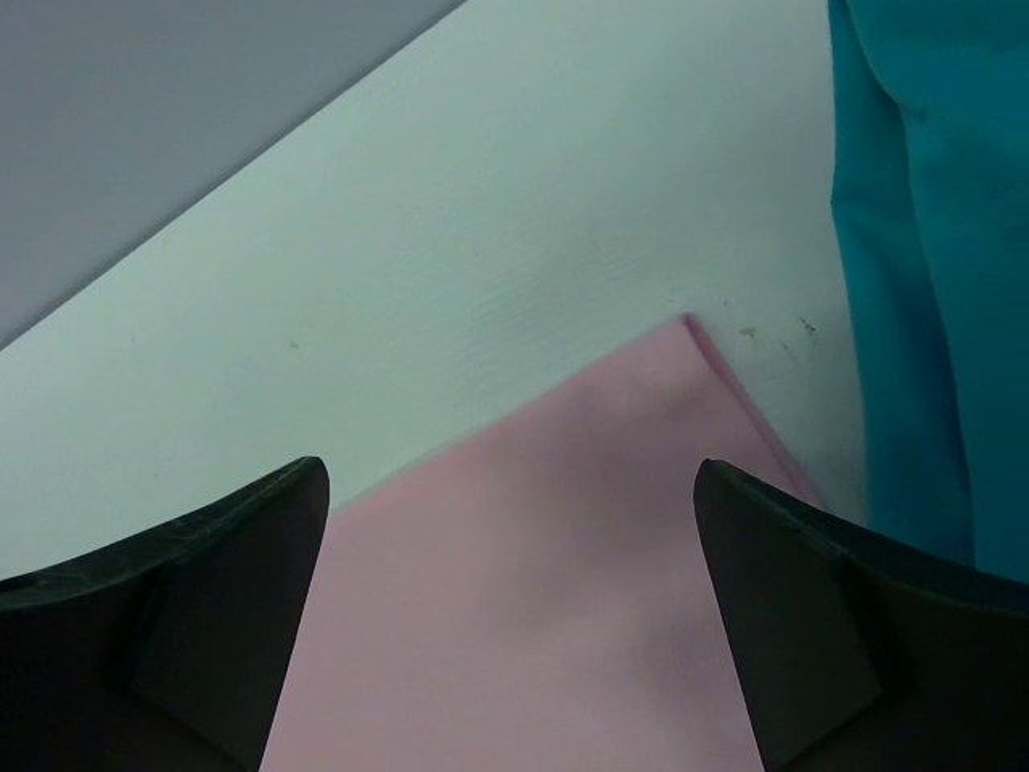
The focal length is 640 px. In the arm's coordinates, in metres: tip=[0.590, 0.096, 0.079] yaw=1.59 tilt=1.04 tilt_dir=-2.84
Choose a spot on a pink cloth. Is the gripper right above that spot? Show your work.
Pink cloth: at (512, 611)
Spot straight below the gripper: (589, 459)
Offset right in the picture ≈ -0.028 m
Offset up in the picture ≈ -0.052 m
Picture right, in the arm's axes = (cos(yaw), sin(yaw)) = (cos(1.59), sin(1.59)) = (-0.019, 1.000)
Picture up, in the arm's axes = (-sin(yaw), cos(yaw)) = (-1.000, -0.019)
Move = offset right * picture right + offset up * picture up = -0.028 * (-0.019, 1.000) + (-0.052) * (-1.000, -0.019) = (0.053, -0.027) m
New position = tip + move = (0.590, 0.096) + (0.053, -0.027) = (0.643, 0.069) m
Distance to move = sqrt(0.053^2 + (-0.027)^2) = 0.059 m
Lined up (within 0.02 m)? 0.059 >= 0.02, so no
